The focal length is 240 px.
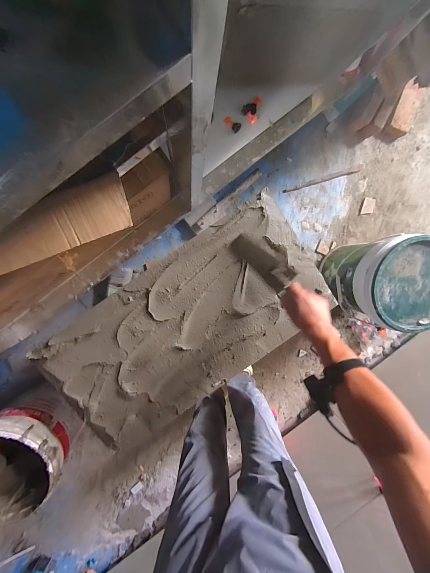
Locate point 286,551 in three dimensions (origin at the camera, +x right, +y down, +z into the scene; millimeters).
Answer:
(112, 417, 379)

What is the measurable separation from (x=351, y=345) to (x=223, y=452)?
0.817 meters

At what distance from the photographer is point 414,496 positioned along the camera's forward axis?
0.244 meters

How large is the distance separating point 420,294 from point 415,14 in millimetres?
748

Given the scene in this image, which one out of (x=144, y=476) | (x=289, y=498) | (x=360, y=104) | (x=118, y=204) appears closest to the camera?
(x=118, y=204)

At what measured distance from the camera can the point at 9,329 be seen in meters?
0.841

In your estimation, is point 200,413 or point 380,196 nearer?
point 200,413

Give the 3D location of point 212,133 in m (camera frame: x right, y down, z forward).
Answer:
(-0.008, -0.489, 0.771)

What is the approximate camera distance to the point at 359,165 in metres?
1.044

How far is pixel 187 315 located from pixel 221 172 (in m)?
0.485

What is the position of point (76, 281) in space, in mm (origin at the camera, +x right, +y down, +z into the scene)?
(-471, -18, 815)

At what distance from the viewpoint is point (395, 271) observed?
75.4 cm

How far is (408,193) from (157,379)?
4.203ft

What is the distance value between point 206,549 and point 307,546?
173 millimetres

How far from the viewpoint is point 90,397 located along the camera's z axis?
68.8 cm

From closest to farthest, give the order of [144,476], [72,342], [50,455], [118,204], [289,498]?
[118,204] → [289,498] → [72,342] → [50,455] → [144,476]

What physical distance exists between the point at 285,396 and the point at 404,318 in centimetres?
66.3

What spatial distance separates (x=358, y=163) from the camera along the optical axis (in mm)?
1040

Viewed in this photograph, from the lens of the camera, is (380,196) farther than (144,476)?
No

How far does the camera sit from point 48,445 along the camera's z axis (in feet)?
2.538

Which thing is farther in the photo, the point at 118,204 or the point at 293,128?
the point at 293,128

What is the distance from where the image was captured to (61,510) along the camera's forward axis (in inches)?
47.35

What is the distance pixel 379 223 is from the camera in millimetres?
1089
